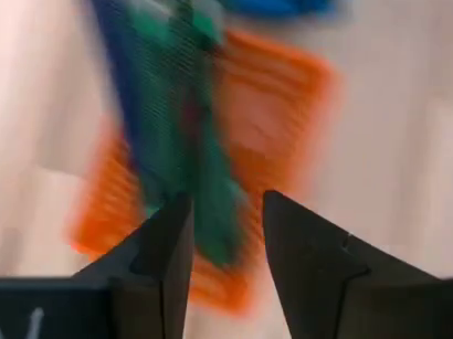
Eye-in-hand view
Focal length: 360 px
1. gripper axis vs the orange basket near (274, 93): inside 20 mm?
no
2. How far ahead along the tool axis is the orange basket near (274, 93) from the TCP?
Roughly 0.149 m ahead of the tips.
